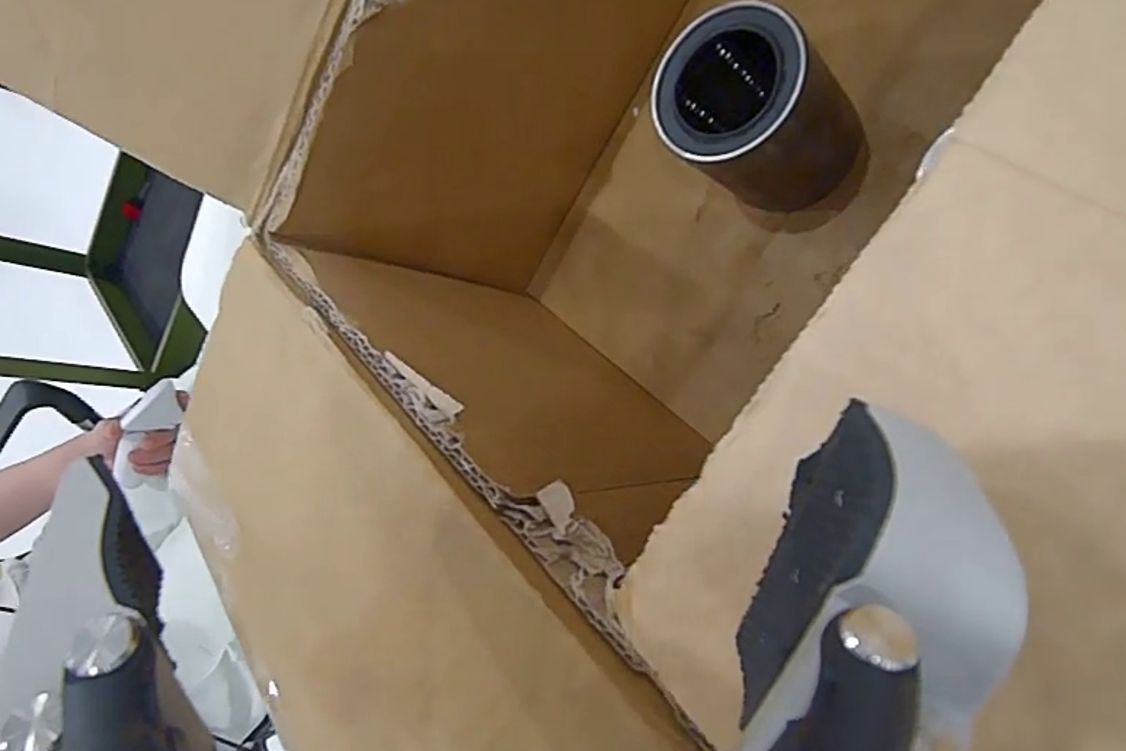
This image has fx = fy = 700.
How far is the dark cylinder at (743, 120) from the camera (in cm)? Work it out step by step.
Actual span ≈ 4.9 cm
Edge pixels: (685, 159), (826, 65)
Apparent span = √((826 − 685)² + (159 − 65)²) = 169 px
Depth = focal length × actual span / apparent span = 700 × 4.9 / 169 = 20.3 cm
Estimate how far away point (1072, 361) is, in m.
0.09
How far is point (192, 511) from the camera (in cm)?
27.1
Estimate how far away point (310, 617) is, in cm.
21.3
